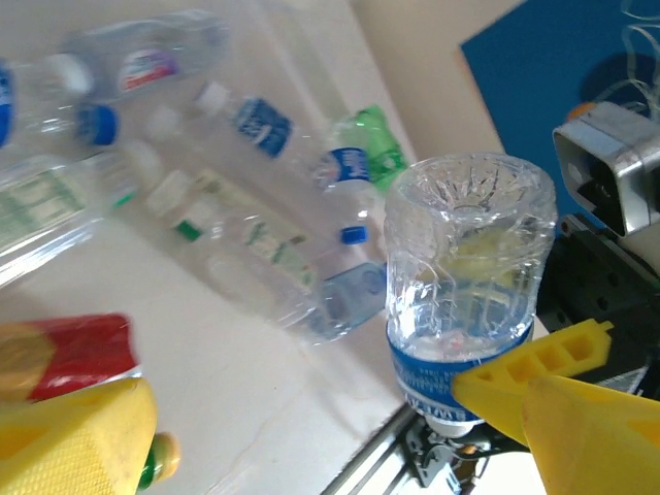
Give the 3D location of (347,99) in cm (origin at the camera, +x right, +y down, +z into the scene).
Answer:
(2.6, -23.2, 63.6)

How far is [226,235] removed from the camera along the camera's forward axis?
0.330 m

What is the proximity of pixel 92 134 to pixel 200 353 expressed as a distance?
18.8cm

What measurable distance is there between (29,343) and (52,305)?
67 millimetres

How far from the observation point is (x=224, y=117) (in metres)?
0.383

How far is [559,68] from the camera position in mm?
652

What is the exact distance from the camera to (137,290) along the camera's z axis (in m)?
0.314

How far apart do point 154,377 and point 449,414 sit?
0.220m

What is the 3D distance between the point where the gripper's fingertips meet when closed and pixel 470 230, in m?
0.082

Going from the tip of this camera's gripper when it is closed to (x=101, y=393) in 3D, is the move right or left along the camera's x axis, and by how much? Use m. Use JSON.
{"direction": "left", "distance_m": 0.048}

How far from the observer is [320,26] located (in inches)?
25.70

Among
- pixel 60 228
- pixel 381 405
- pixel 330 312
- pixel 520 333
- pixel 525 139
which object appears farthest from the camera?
pixel 525 139

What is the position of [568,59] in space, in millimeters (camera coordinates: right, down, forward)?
(382, -301, 643)

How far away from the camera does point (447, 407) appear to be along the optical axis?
18.7cm

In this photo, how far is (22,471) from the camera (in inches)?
2.26

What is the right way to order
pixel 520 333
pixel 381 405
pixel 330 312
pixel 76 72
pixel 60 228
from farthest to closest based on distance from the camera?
pixel 381 405 > pixel 330 312 > pixel 76 72 > pixel 60 228 > pixel 520 333

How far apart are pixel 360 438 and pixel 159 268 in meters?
0.273

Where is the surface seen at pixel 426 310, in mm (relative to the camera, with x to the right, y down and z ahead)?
(39, 26, 167)

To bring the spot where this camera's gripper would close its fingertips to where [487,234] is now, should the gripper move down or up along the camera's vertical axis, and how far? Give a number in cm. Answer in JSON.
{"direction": "up", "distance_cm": 3.9}

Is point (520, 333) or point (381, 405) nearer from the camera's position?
point (520, 333)

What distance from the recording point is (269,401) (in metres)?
0.366

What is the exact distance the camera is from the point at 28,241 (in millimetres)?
224

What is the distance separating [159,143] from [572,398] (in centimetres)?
33.7

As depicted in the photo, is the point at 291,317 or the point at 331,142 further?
the point at 331,142

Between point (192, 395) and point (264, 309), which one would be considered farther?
point (264, 309)

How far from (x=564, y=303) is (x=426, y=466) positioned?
0.346 m

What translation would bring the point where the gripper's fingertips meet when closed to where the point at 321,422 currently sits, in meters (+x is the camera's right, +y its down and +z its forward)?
(-0.011, 0.139, 0.307)
